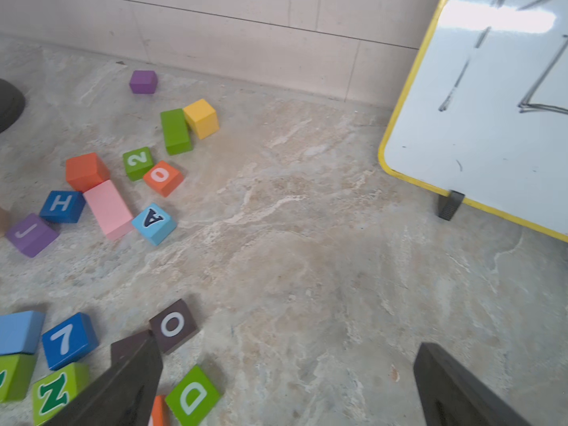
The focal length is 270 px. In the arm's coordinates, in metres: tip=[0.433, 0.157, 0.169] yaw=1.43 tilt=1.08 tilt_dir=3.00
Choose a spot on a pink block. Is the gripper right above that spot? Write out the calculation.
Pink block: at (113, 214)
Spot straight below the gripper: (284, 385)
Gap right in the image ≈ -0.181 m
Gap up in the image ≈ 0.136 m
Image right, in the arm's axes = (cos(yaw), sin(yaw)) = (cos(1.43), sin(1.43)) = (0.140, 0.990)
Image up, in the arm's axes = (-sin(yaw), cos(yaw)) = (-0.990, 0.140)
Move = gap right · image right + gap up · image up = -0.181 · (0.140, 0.990) + 0.136 · (-0.990, 0.140) = (-0.160, -0.160) m
Goal = tip + move = (0.433, 0.157) + (-0.160, -0.160) = (0.273, -0.003) m
Distance to move = √((-0.160)² + (-0.160)²) = 0.226 m
Lined up (within 0.02 m)? 0.226 ≥ 0.02, so no
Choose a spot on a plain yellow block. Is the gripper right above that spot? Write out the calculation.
Plain yellow block: at (200, 114)
Spot straight below the gripper: (284, 385)
Gap right in the image ≈ -0.110 m
Gap up in the image ≈ 0.261 m
Image right, in the arm's axes = (cos(yaw), sin(yaw)) = (cos(1.43), sin(1.43)) = (0.140, 0.990)
Image up, in the arm's axes = (-sin(yaw), cos(yaw)) = (-0.990, 0.140)
Move = gap right · image right + gap up · image up = -0.110 · (0.140, 0.990) + 0.261 · (-0.990, 0.140) = (-0.274, -0.072) m
Goal = tip + move = (0.433, 0.157) + (-0.274, -0.072) = (0.159, 0.085) m
Distance to move = √((-0.274)² + (-0.072)²) = 0.283 m
Lined up (within 0.02 m)? 0.283 ≥ 0.02, so no
